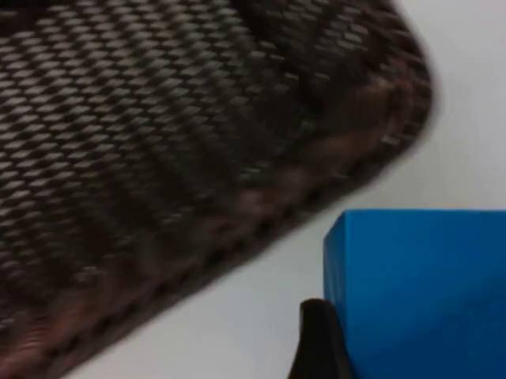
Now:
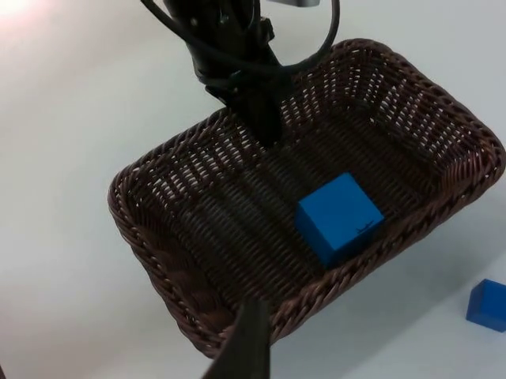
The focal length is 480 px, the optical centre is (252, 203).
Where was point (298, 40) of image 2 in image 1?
out of view
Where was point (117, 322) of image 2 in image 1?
out of view
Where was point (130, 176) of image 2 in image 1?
out of view
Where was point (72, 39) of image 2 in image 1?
out of view
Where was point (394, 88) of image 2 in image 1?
out of view
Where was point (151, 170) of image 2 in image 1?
out of view
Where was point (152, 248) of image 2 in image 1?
out of view
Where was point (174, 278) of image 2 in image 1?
out of view
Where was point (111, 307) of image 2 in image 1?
out of view
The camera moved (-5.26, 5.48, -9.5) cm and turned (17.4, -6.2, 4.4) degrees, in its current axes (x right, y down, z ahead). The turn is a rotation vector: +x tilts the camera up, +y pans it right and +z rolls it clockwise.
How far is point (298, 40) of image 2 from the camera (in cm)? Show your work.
Same point in image 1: out of view, so can't triangulate
Estimated depth ≈ 55.4 cm
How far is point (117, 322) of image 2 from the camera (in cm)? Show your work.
Same point in image 1: out of view, so can't triangulate
Estimated depth ≈ 41.4 cm
